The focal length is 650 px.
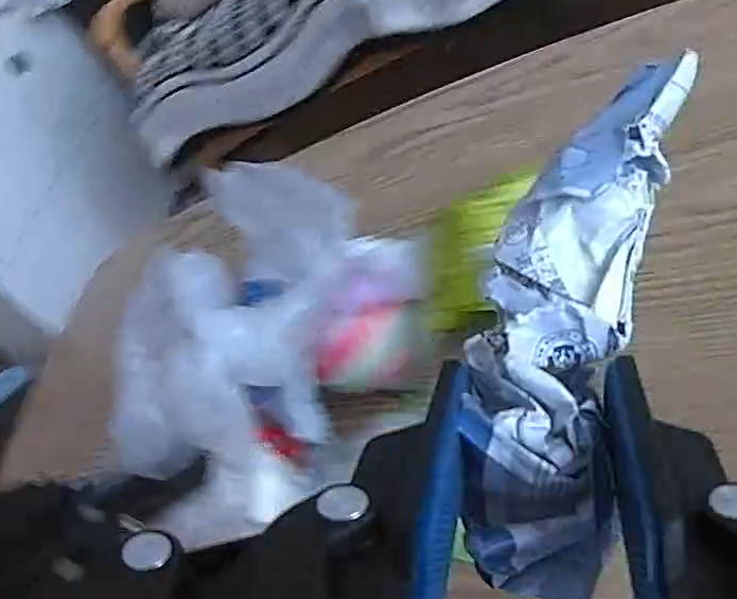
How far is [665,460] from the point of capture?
8.2cm

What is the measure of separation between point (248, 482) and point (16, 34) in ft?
5.818

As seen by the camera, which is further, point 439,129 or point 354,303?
point 439,129

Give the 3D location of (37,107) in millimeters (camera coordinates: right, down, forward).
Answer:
(-930, -471, 1557)

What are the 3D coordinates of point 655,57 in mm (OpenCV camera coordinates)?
(191, -165, 389)

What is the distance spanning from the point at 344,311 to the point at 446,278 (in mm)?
58

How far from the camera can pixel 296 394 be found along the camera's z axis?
0.352 meters

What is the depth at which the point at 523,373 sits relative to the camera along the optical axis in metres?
0.118

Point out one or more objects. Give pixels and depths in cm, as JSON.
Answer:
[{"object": "crushed blue-and-white printed wrapper", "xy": [579, 315], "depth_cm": 12.2}]

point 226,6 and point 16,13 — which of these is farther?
point 16,13

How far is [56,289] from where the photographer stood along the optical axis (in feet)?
4.984

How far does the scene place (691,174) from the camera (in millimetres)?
317

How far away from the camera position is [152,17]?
1371mm

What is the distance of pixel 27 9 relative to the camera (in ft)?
4.980

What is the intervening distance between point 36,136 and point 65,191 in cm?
16.7

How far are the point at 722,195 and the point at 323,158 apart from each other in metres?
0.375

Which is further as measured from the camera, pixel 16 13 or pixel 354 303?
pixel 16 13

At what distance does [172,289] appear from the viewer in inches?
8.95
